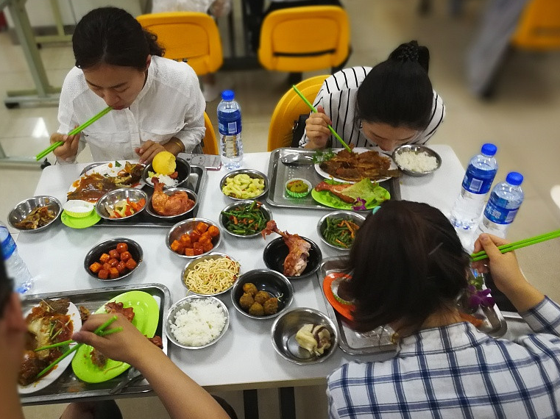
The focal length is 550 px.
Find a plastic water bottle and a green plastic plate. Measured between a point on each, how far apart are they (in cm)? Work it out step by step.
Plastic water bottle: at (475, 188), depth ≈ 115.2 cm
Green plastic plate: at (140, 322), depth ≈ 98.8 cm
Difference across the image ≈ 71.2 cm
Depth difference = 115.2 - 98.8 = 16.4 cm
Distance = √(difference across the image² + depth difference²) = √(71.2² + 16.4²) = 73.1 cm
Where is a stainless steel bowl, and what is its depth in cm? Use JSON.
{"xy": [293, 327], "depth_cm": 99.3}
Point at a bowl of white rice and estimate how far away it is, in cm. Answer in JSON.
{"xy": [196, 322], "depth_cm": 97.2}
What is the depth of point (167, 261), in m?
1.12
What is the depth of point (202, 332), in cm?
95.9
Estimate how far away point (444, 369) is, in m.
0.81
